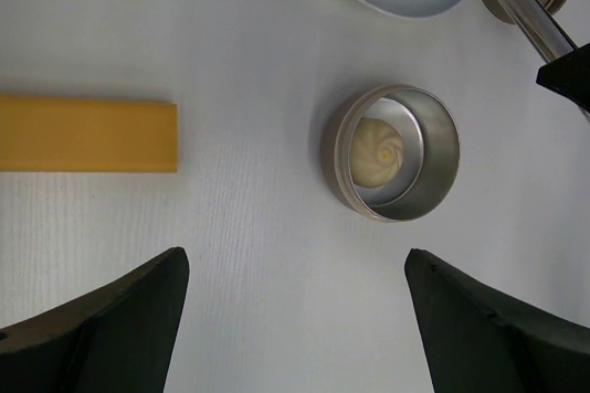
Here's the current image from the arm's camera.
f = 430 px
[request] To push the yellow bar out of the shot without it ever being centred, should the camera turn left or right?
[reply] right
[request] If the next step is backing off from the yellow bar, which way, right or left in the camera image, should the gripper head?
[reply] right
